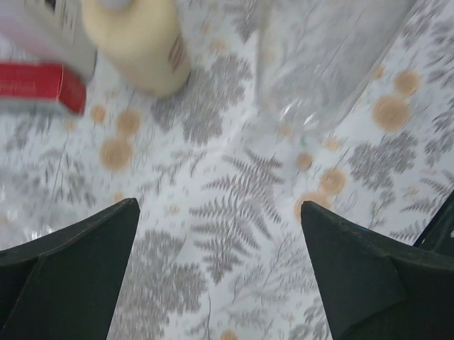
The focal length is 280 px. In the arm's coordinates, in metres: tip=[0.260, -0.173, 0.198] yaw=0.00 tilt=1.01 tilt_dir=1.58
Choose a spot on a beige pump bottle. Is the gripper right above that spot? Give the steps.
Beige pump bottle: pixel (136, 32)
Going straight down, the gripper lands at: (222, 208)
Gap right in the picture ≈ -0.066 m
Gap up in the picture ≈ 0.134 m
Picture right, in the arm's axes = (cos(yaw), sin(yaw)) = (cos(0.00), sin(0.00)) = (1.000, 0.000)
Picture up, in the arm's axes = (-sin(yaw), cos(yaw)) = (0.000, 1.000)
Move = gap right * picture right + gap up * picture up = -0.066 * (1.000, 0.000) + 0.134 * (0.000, 1.000) = (-0.066, 0.134) m
New position = tip + move = (0.260, -0.173) + (-0.066, 0.134) = (0.194, -0.039) m
Length of the move = sqrt((-0.066)^2 + 0.134^2) = 0.149 m
Lined up (within 0.02 m)? 0.149 >= 0.02, so no
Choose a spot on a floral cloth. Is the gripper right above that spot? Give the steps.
Floral cloth: pixel (220, 269)
Going straight down, the gripper lands at: (222, 208)
Gap right in the picture ≈ -0.003 m
Gap up in the picture ≈ -0.069 m
Picture right, in the arm's axes = (cos(yaw), sin(yaw)) = (cos(0.00), sin(0.00)) = (1.000, 0.000)
Picture up, in the arm's axes = (-sin(yaw), cos(yaw)) = (0.000, 1.000)
Move = gap right * picture right + gap up * picture up = -0.003 * (1.000, 0.000) + (-0.069) * (0.000, 1.000) = (-0.003, -0.069) m
New position = tip + move = (0.260, -0.173) + (-0.003, -0.069) = (0.257, -0.242) m
Length of the move = sqrt((-0.003)^2 + (-0.069)^2) = 0.069 m
Lined up (within 0.02 m)? 0.069 >= 0.02, so no
